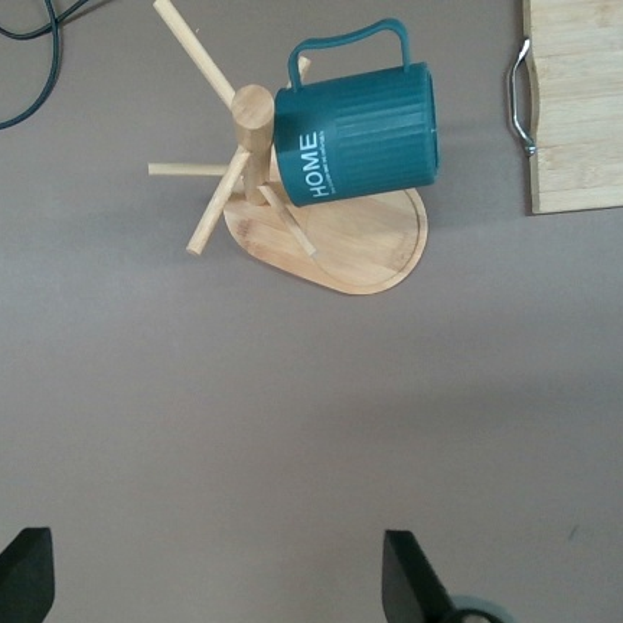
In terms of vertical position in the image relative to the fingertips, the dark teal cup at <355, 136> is further up.
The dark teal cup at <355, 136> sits 11 inches from the gripper's fingertips.
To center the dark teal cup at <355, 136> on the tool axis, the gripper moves 3 inches right and 7 inches up.
